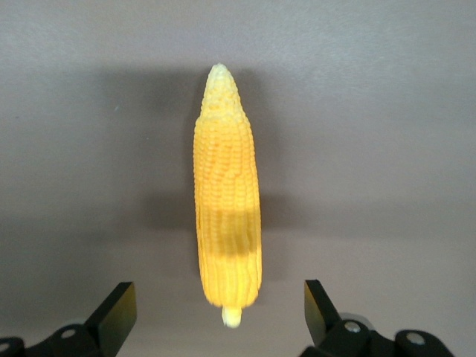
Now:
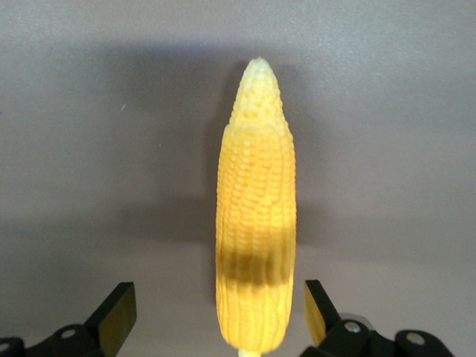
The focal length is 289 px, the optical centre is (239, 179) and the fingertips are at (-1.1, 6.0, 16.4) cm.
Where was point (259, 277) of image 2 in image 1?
[230, 240]
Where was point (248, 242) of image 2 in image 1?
[218, 209]
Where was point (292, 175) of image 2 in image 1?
[251, 154]
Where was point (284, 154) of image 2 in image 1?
[242, 136]
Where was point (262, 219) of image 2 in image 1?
[228, 189]
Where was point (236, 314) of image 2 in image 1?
[215, 273]
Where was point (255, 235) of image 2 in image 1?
[224, 203]
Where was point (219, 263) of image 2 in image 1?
[198, 231]
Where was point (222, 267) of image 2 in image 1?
[200, 234]
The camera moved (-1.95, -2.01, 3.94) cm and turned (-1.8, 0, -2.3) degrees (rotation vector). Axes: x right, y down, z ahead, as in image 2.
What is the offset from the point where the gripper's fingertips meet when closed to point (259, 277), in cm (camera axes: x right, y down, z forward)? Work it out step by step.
In image 1: (230, 240)
Lens distortion: small
Corrected for the turn = (230, 240) rotated by (1.8, 0, 2.3) degrees = (228, 230)
Disparity in y = 230 - 277 = -47 px
Pixels from centre = 230 - 179 = 51 px
Depth = (focal length * move down - pixels from centre * move ahead) / disparity = (289 * (-2.01) - 51 * 3.94) / (-47) = (-580.89 - 200.94) / (-47) = -781.83 / (-47) = 16.6 cm
Right of the camera = (x - centre x) * depth / focal length = (259 - 239) * 16.6 / 289 = 1.1 cm
Down from the camera = (y - centre y) * depth / focal length = (277 - 179) * 16.6 / 289 = 5.6 cm
From the fingertips = (right, down, depth) - fingertips = (1.1, 5.6, 16.6) - (-1.1, 6.0, 16.4) = (2.2, -0.4, 0.2) cm
Between the fingers? maybe
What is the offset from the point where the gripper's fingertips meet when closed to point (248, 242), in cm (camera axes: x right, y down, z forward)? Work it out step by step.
In image 1: (218, 209)
Lens distortion: small
Corrected for the turn = (218, 209) rotated by (1.8, 0, 2.3) degrees = (217, 199)
Disparity in y = 199 - 242 = -43 px
Pixels from centre = 199 - 179 = 20 px
Depth = (focal length * move down - pixels from centre * move ahead) / disparity = (289 * (-2.01) - 20 * 3.94) / (-43) = (-580.89 - 78.8) / (-43) = -659.69 / (-43) = 15.3 cm
Right of the camera = (x - centre x) * depth / focal length = (248 - 239) * 15.3 / 289 = 0.5 cm
Down from the camera = (y - centre y) * depth / focal length = (242 - 179) * 15.3 / 289 = 3.3 cm
From the fingertips = (right, down, depth) - fingertips = (0.5, 3.3, 15.3) - (-1.1, 6.0, 16.4) = (1.6, -2.7, -1.1) cm
Between the fingers? no
